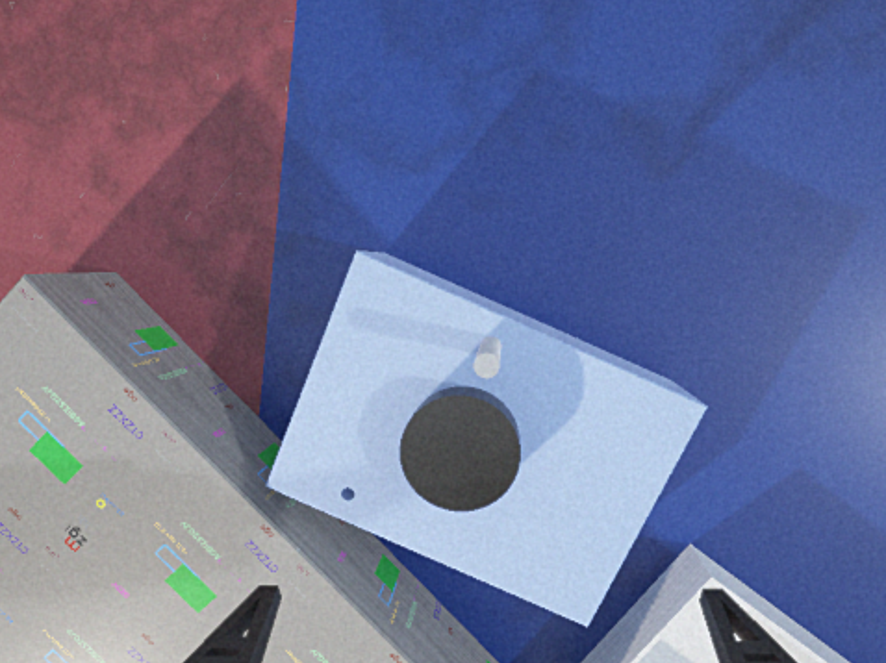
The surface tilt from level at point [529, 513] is 0 degrees.
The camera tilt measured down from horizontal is 81 degrees.
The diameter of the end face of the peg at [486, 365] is 0.6 centimeters.
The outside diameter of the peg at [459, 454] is 3.4 centimeters.
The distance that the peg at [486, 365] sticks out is 3.4 centimeters.
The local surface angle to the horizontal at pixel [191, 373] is 90 degrees.
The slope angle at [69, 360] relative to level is 0 degrees.
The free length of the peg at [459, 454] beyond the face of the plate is 1.3 centimeters.
